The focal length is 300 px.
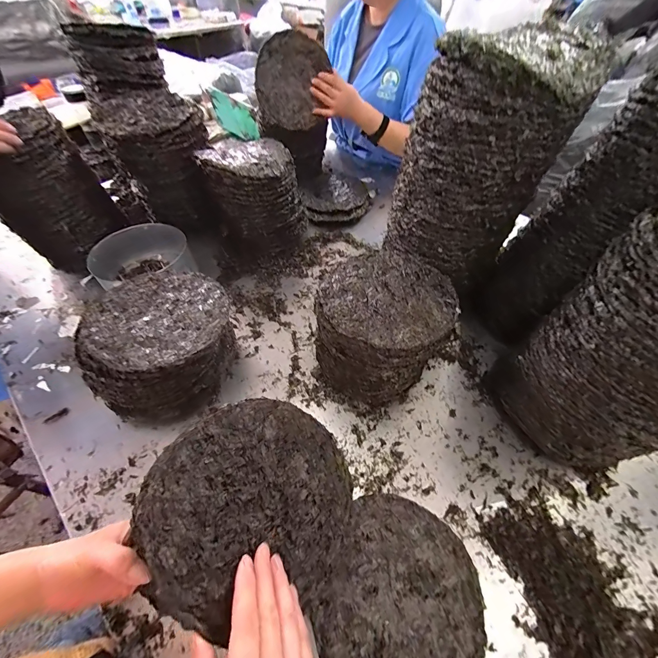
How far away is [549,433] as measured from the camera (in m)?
0.418

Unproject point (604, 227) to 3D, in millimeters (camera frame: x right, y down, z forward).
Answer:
(377, -138, 411)

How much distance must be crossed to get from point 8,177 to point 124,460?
0.540m

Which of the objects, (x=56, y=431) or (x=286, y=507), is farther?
(x=56, y=431)

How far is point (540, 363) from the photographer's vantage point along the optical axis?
406 millimetres

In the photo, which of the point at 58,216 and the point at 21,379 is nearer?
the point at 21,379

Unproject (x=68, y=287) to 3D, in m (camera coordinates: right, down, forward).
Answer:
(-0.589, -0.094, 0.680)

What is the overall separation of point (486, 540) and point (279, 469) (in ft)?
0.996

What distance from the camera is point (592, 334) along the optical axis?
1.107 feet

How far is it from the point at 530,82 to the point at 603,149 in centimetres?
18.9

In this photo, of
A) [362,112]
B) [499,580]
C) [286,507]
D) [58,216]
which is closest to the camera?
[286,507]

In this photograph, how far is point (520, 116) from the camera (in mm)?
331

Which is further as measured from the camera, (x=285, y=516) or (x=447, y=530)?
(x=447, y=530)

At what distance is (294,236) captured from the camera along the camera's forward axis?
0.738m

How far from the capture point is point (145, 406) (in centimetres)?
45.6

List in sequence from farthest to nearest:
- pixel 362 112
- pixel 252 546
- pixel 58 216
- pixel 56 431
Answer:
pixel 362 112 > pixel 58 216 > pixel 56 431 > pixel 252 546

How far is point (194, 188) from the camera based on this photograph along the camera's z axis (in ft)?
2.261

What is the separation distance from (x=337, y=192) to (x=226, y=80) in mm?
1069

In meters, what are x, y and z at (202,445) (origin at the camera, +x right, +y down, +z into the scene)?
(-0.120, 0.111, 0.285)

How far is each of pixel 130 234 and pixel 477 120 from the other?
0.701 m

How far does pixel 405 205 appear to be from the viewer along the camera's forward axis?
1.573ft

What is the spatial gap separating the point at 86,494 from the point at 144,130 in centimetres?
65.2

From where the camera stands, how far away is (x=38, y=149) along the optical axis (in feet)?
1.808
